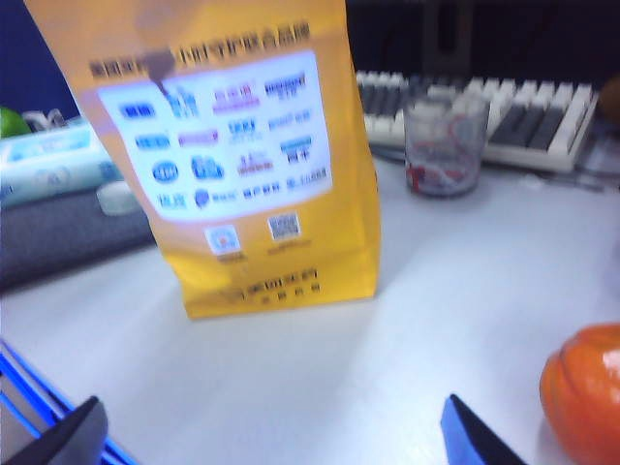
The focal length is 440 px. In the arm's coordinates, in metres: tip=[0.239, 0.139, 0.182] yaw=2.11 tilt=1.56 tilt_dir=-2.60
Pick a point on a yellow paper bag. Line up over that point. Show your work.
Yellow paper bag: at (223, 106)
Spot straight below the gripper: below the picture
Gap right in the picture ≈ -0.040 m
Gap up in the picture ≈ 0.169 m
Picture right, in the arm's axes = (cos(yaw), sin(yaw)) = (cos(2.11), sin(2.11)) = (-0.513, 0.858)
Picture up, in the arm's axes = (-sin(yaw), cos(yaw)) = (-0.858, -0.513)
Move = gap right × picture right + gap up × picture up = -0.040 × (-0.513, 0.858) + 0.169 × (-0.858, -0.513) = (-0.124, -0.121) m
Target = tip + move = (0.239, 0.139) + (-0.124, -0.121) = (0.115, 0.018) m
Distance to move = √((-0.124)² + (-0.121)²) = 0.173 m
Lined up to begin with (within 0.02 m)? 0.173 ≥ 0.02, so no
